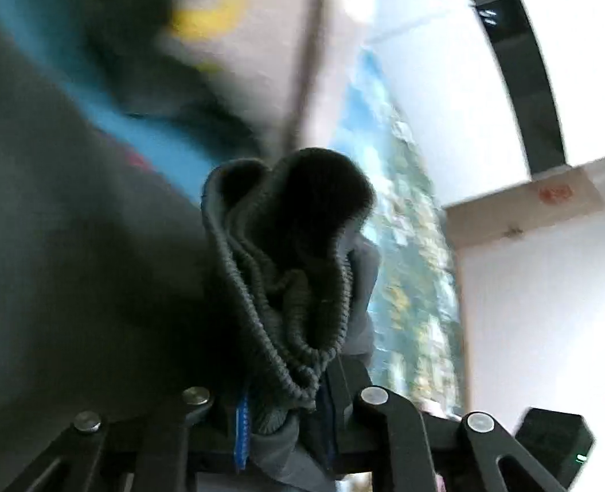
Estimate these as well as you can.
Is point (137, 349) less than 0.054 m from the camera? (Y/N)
N
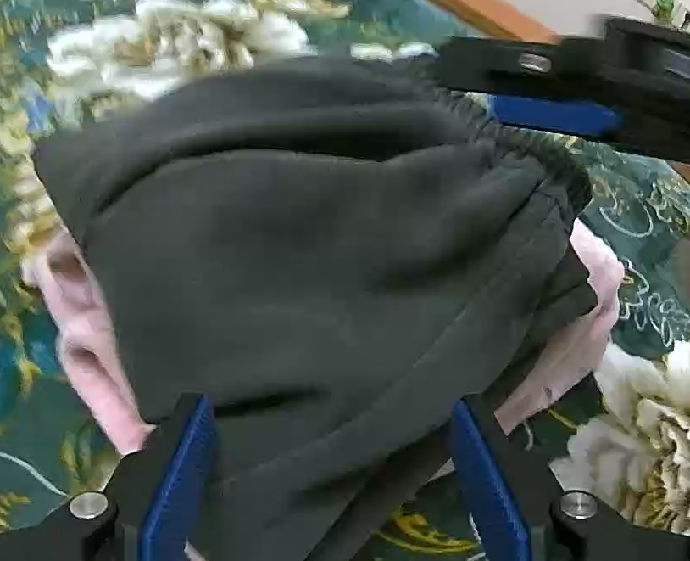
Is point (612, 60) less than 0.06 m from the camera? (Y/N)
N
